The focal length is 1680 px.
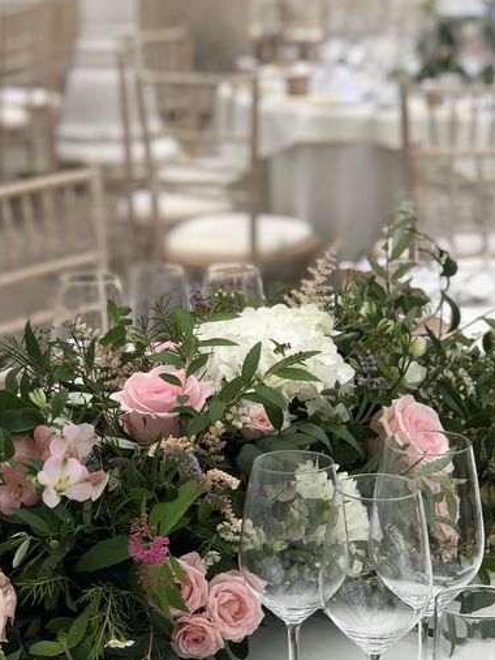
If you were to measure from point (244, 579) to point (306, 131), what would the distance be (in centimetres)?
445

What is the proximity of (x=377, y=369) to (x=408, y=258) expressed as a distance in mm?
679

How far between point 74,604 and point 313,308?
0.43 metres

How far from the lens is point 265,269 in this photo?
18.2 feet

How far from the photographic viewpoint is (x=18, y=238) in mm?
7394

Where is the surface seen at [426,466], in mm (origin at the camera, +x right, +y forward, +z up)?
(152, 1423, -116)

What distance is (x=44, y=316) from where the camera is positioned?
10.7 feet

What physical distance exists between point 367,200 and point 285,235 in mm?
574

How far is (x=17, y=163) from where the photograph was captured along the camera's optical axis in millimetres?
9249

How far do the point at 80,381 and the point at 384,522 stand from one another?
431 millimetres

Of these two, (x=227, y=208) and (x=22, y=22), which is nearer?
(x=227, y=208)

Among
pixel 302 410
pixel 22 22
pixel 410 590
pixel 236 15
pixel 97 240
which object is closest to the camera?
pixel 410 590

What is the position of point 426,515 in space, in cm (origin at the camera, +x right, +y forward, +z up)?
(15, 139, -15)

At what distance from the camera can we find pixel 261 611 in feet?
4.93

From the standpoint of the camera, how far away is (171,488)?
152 cm

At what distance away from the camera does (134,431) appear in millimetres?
1563

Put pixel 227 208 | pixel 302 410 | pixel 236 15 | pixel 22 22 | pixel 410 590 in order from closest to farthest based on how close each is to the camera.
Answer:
1. pixel 410 590
2. pixel 302 410
3. pixel 227 208
4. pixel 22 22
5. pixel 236 15

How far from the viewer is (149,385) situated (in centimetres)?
154

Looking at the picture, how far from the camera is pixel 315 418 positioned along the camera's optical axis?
66.2 inches

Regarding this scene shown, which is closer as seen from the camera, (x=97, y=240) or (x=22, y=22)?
(x=97, y=240)

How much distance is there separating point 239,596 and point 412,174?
3.62 m

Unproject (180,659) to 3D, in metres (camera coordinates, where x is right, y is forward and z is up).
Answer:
(-0.06, 1.54, -0.30)
